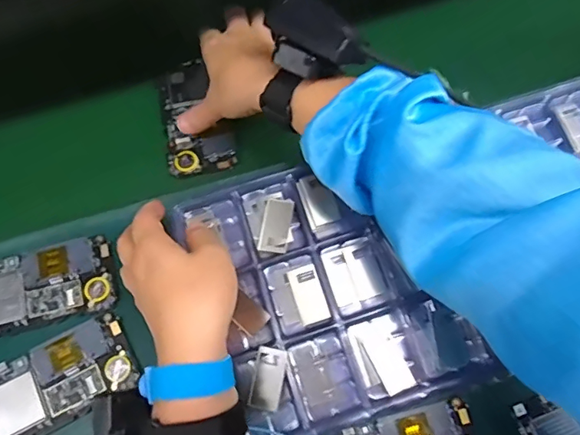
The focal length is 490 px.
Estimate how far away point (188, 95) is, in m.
0.466
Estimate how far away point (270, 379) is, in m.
0.358
